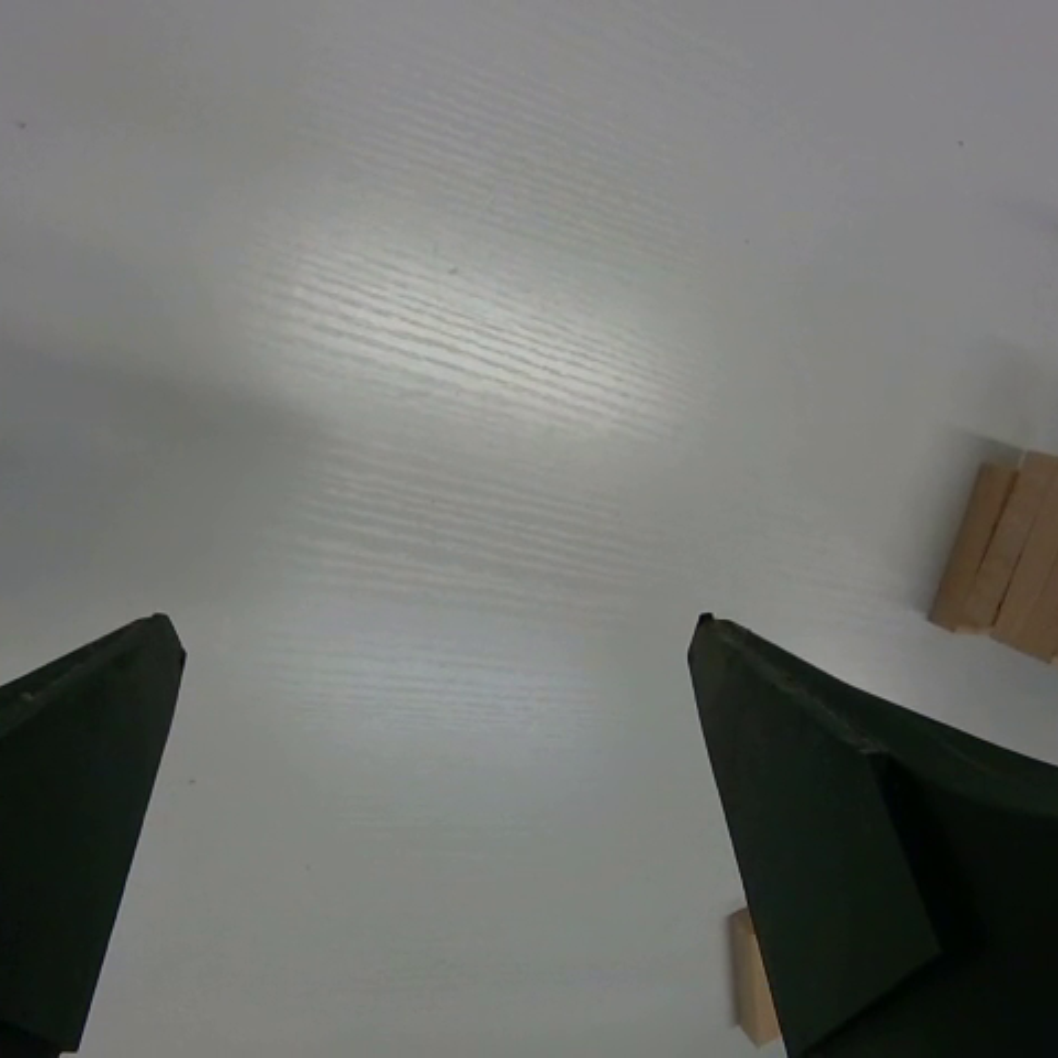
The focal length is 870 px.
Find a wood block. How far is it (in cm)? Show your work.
Position in the image: (997, 479)
Edge pixels: (946, 626), (997, 466)
Apparent span = sqrt((997 - 946)^2 + (626 - 466)^2) = 168 px
True span: about 7.2 cm
Depth = focal length * true span / apparent span = 870 * 7.2 / 168 = 37.3 cm
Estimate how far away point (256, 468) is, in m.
0.25
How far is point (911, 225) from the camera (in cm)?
31.5
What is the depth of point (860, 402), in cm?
33.1
